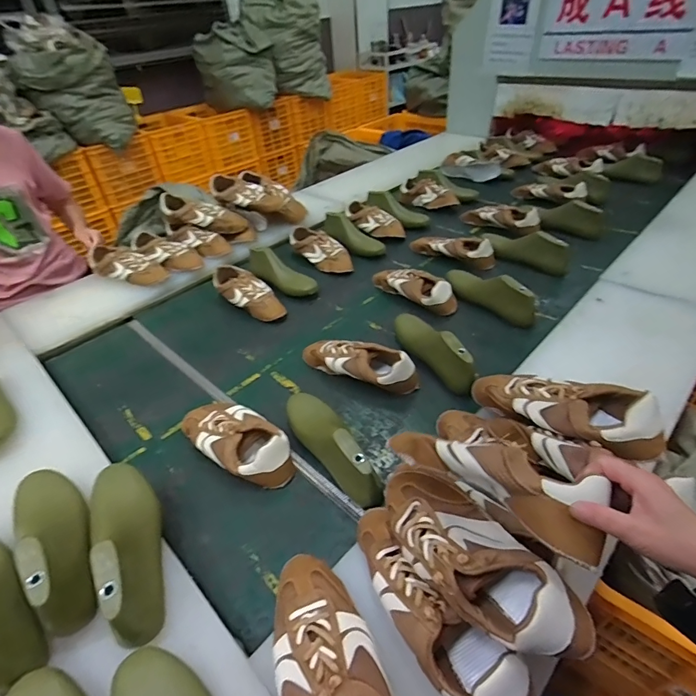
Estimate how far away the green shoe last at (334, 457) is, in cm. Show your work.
Edges: (290, 395), (382, 502)
Physical size across the line of sight ~ 22.9 cm
Apparent size = sqrt((382 - 290)**2 + (502 - 395)**2) = 141 px
Focal length ~ 420 px
Distance = focal length * physical size / apparent size = 420 * 22.9 / 141 = 68.2 cm
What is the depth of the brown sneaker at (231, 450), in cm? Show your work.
Edges: (190, 411), (294, 474)
Physical size across the line of sight ~ 20.9 cm
Apparent size = sqrt((294 - 190)**2 + (474 - 411)**2) = 122 px
Distance = focal length * physical size / apparent size = 420 * 20.9 / 122 = 72.0 cm
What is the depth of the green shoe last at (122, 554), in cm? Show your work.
Edges: (122, 462), (130, 647)
Physical size across the line of sight ~ 23.7 cm
Apparent size = sqrt((130 - 122)**2 + (647 - 462)**2) = 185 px
Distance = focal length * physical size / apparent size = 420 * 23.7 / 185 = 53.8 cm
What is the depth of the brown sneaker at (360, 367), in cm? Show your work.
Edges: (303, 349), (418, 382)
Physical size across the line of sight ~ 24.0 cm
Apparent size = sqrt((418 - 303)**2 + (382 - 349)**2) = 120 px
Distance = focal length * physical size / apparent size = 420 * 24.0 / 120 = 84.0 cm
